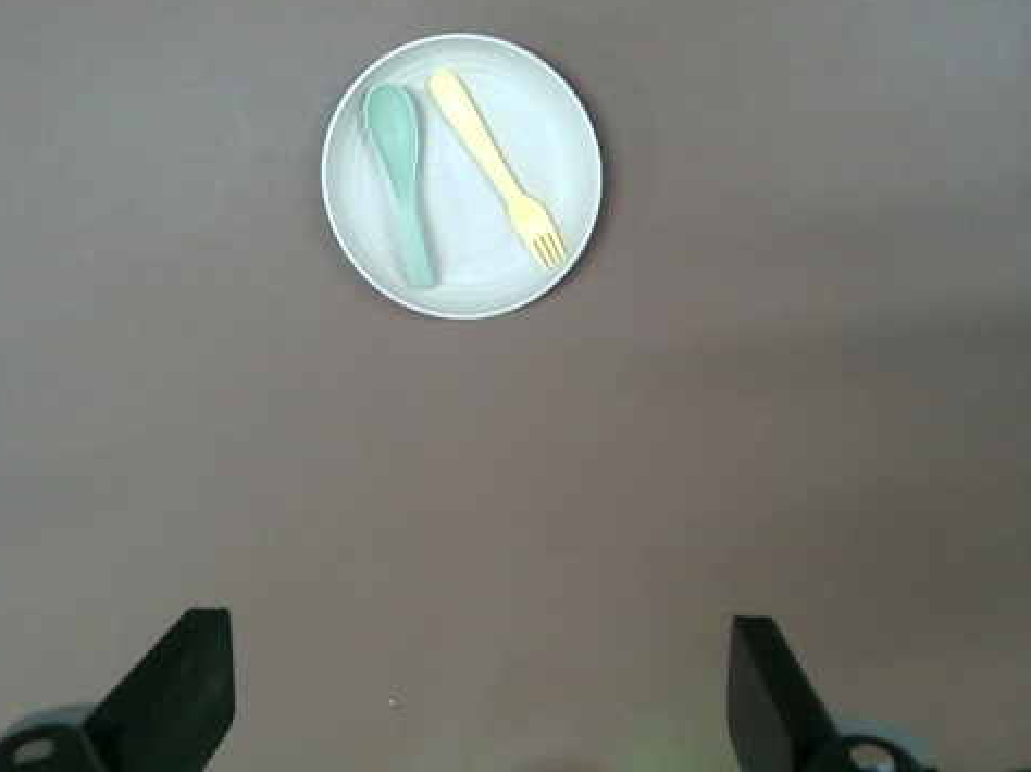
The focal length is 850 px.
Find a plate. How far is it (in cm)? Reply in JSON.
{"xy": [497, 281], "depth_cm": 63.4}
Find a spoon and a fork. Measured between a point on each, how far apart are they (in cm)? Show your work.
Spoon: pixel (405, 177), depth ≈ 61.3 cm
Fork: pixel (497, 168), depth ≈ 61.0 cm
Gap in the image plane ≈ 6.7 cm
Depth gap = 61.3 - 61.0 = 0.3 cm
Total distance = √(gap in the image plane² + depth gap²) = √(6.7² + 0.3²) = 6.7 cm
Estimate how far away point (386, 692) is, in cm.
71.5
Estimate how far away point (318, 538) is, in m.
0.686
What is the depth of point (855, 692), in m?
0.699
